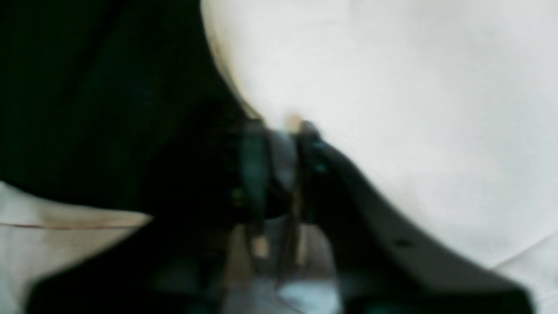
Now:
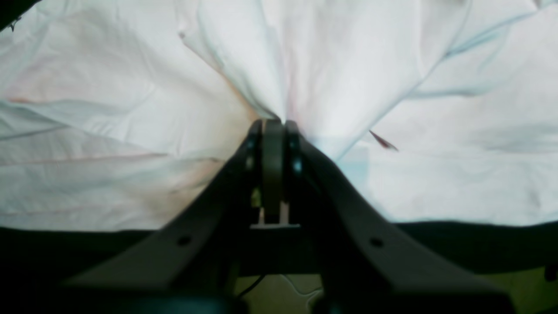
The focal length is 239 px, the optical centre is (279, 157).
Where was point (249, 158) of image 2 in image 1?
on the gripper
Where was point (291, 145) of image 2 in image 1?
on the gripper
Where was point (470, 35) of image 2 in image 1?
out of view
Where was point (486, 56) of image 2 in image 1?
out of view
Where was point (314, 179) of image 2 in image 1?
on the gripper
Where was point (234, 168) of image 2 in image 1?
on the gripper
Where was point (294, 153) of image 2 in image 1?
on the gripper
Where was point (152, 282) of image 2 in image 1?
on the gripper
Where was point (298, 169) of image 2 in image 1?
on the gripper
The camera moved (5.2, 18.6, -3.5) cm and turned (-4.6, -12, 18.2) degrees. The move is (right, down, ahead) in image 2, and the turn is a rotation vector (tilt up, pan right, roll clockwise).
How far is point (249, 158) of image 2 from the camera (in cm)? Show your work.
In image 1: it moves with the camera, so can't triangulate
Estimated depth ≈ 9.0 cm
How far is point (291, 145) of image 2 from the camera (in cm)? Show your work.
In image 1: it moves with the camera, so can't triangulate
Estimated depth ≈ 9.5 cm
